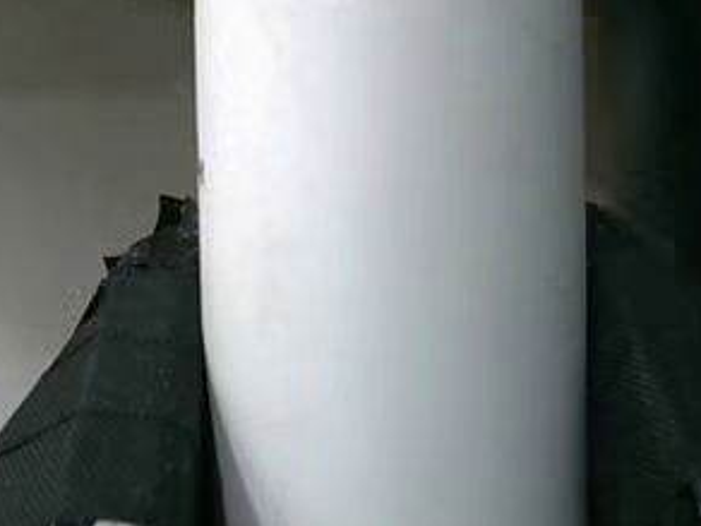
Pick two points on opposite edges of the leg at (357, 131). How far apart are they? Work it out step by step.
Real size ~ 2.9 cm
Edge pixels: (198, 134), (582, 129)
Size in the image = sqrt((582 - 198)**2 + (134 - 129)**2) = 384 px
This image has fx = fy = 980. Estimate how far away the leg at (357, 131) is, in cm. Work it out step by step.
Depth = focal length * real size / size in the image = 980 * 2.9 / 384 = 7.4 cm
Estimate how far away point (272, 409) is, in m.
0.068
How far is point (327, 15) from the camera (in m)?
0.069
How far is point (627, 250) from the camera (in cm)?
8.1
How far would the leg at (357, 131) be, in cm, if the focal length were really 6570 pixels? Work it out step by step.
Depth = focal length * real size / size in the image = 6570 * 2.9 / 384 = 49.6 cm
